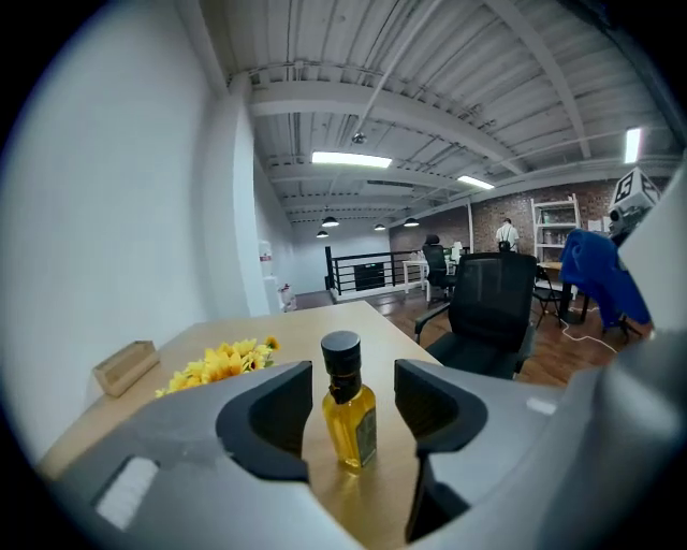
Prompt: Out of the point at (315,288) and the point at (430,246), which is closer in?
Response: the point at (430,246)

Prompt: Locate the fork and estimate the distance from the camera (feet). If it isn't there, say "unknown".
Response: unknown

